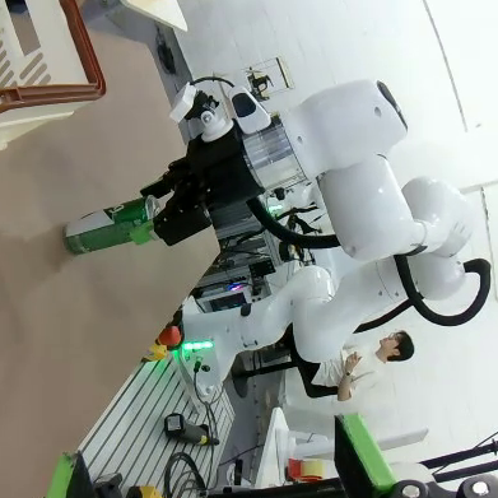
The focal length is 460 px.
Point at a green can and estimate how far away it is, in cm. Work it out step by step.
Pixel: (122, 224)
Opposite edges: (108, 207), (117, 243)
Size in pixels = √((117 − 108)² + (243 − 207)²) = 37 px
Physical size ≈ 5.2 cm
Distance from the camera = focal length × physical size / size in pixels = 460 × 5.2 / 37 = 64.6 cm
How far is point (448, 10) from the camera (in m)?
3.143
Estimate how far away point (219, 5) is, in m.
3.771
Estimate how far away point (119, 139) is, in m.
0.924
